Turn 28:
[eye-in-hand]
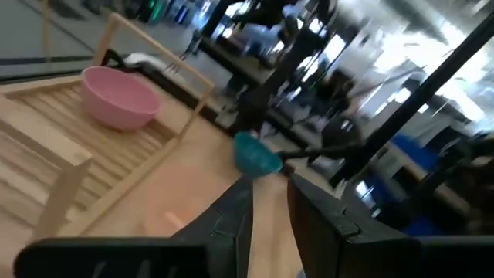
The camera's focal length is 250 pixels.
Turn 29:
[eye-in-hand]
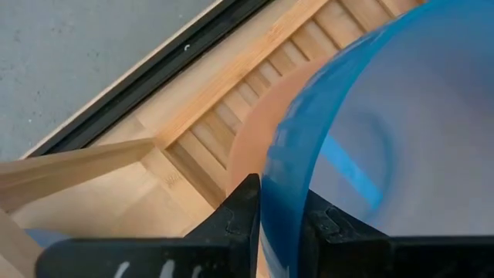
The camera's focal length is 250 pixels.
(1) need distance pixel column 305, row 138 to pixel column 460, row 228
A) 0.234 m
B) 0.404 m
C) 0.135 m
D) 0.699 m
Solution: C)
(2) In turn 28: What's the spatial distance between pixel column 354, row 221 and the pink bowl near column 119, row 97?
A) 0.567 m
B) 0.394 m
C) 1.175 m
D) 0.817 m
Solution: A)
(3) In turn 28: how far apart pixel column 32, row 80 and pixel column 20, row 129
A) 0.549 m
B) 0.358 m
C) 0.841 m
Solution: B)
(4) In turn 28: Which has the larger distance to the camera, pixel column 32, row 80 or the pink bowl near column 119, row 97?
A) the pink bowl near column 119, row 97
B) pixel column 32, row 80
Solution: A)
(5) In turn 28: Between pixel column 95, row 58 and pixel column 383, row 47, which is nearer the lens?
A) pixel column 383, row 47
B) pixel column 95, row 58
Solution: B)
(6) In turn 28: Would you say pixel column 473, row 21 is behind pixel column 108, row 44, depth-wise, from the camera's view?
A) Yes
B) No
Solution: A)
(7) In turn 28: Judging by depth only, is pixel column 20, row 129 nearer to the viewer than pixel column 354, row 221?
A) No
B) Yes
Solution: A)
